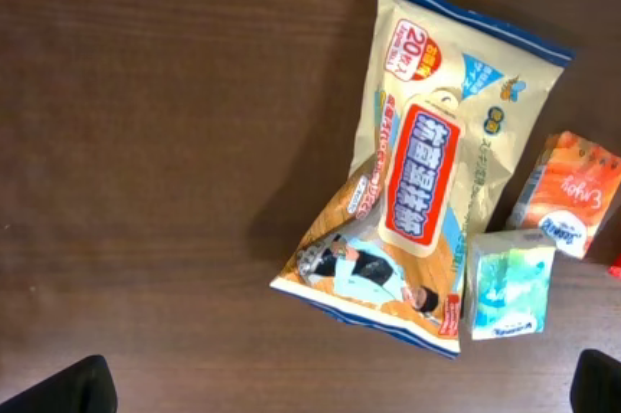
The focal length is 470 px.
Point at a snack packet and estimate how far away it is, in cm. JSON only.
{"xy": [463, 75], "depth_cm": 30.3}
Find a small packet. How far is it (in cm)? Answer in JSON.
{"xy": [578, 174], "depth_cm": 31.6}
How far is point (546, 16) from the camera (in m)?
0.333
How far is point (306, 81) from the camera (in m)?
0.323
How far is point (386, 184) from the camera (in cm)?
28.8
